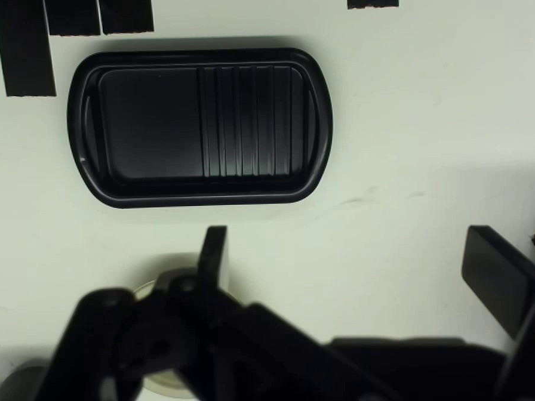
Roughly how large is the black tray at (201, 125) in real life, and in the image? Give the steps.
Physical size ≈ 25.5 cm
Opposite edges: (69, 131), (331, 125)
Size in the image = √((331 - 69)² + (131 - 125)²) = 262 px
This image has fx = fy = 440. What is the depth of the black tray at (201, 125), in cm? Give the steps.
Depth = focal length · physical size / size in the image = 440 · 25.5 / 262 = 42.8 cm
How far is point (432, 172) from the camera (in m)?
0.470
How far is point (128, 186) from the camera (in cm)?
45.6
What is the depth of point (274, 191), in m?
0.450
